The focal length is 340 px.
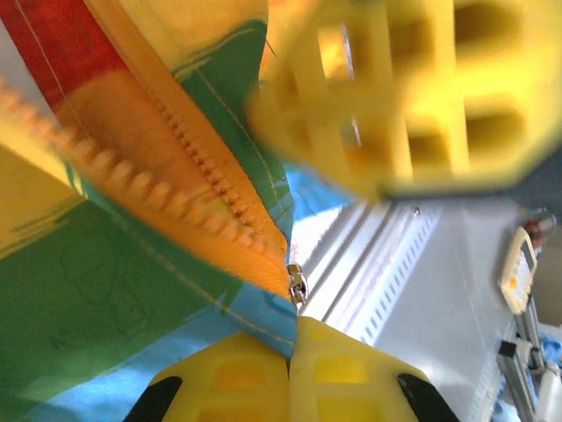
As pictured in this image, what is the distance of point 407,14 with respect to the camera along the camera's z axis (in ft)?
0.20

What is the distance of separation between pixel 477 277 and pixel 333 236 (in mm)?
369

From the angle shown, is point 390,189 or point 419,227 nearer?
point 390,189

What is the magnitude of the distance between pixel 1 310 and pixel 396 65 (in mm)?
162

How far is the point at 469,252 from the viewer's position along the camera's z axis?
50.7 cm

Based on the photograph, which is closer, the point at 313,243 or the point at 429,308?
the point at 313,243

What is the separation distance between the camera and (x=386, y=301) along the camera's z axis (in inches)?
14.06

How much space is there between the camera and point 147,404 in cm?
5.7

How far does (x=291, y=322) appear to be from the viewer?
86 mm

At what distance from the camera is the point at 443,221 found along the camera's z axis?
440 millimetres

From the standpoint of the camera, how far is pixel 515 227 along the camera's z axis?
25.78 inches

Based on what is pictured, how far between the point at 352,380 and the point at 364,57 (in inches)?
2.63

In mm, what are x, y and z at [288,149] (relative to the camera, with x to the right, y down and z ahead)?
(1, -15, 82)

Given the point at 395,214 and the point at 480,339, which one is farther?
the point at 480,339

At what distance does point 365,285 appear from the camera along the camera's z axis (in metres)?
0.33

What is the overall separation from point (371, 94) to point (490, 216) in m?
0.59

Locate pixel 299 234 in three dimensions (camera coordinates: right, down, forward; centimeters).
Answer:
(1.1, 1.7, 26.4)

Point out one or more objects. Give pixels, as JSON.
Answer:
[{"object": "metal slider", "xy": [299, 287]}, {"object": "zipper", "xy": [226, 192]}]
